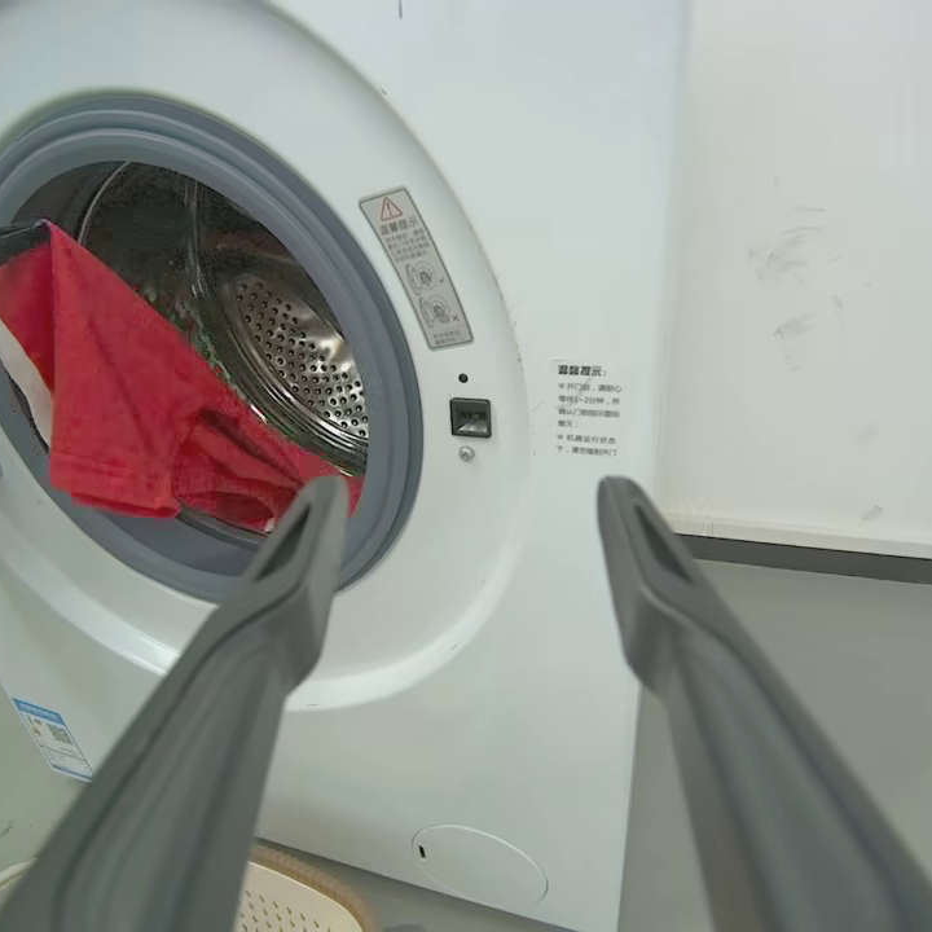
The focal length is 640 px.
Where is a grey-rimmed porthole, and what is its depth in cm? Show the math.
Pixel: (99, 159)
Endpoints: (46, 114), (418, 470)
Apparent size = √((418 - 46)² + (470 - 114)²) = 515 px
Real size ≈ 28.8 cm
Depth = focal length × real size / apparent size = 640 × 28.8 / 515 = 35.8 cm
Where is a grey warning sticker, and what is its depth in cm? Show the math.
Pixel: (392, 215)
Endpoints: (382, 193), (456, 344)
Apparent size = √((456 - 382)² + (344 - 193)²) = 168 px
Real size ≈ 8.2 cm
Depth = focal length × real size / apparent size = 640 × 8.2 / 168 = 31.2 cm
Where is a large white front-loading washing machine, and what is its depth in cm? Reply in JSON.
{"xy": [432, 137], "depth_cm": 27.4}
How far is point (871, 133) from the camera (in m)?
0.706
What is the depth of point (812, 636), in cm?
83.9
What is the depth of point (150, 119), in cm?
32.8
